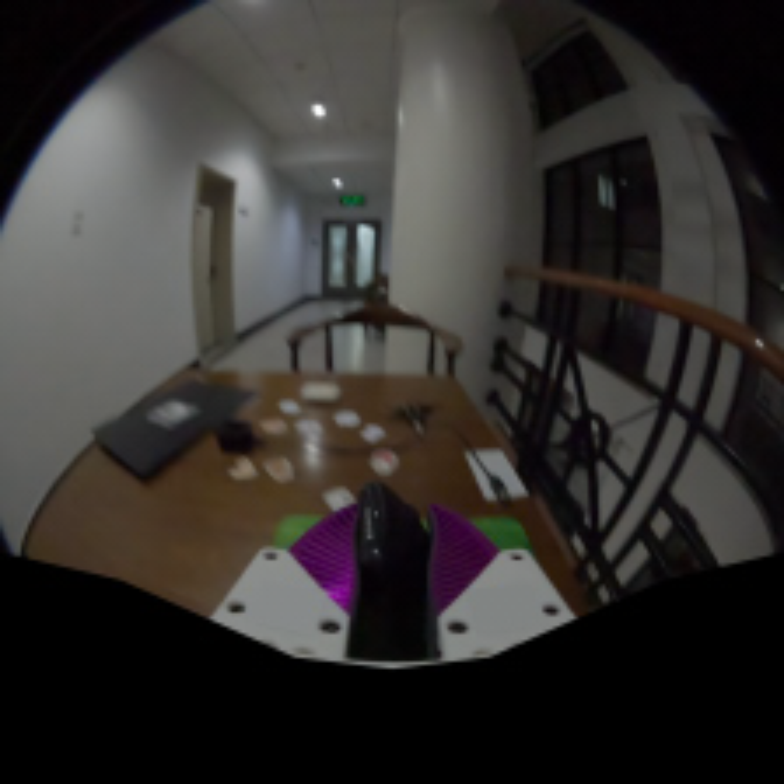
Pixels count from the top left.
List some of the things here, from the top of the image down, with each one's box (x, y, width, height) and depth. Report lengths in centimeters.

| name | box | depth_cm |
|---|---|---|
| wooden chair | [287, 304, 175, 70] | 128.3 |
| black laptop | [94, 382, 162, 98] | 38.9 |
| small white card | [280, 399, 21, 17] | 53.4 |
| small white card | [332, 410, 28, 17] | 51.2 |
| black round object | [217, 420, 42, 35] | 38.8 |
| small white card | [294, 420, 28, 18] | 47.6 |
| small white card | [360, 424, 25, 20] | 47.9 |
| black cable | [448, 427, 63, 81] | 35.8 |
| small white card | [466, 448, 62, 52] | 41.6 |
| small white card | [322, 486, 35, 25] | 33.7 |

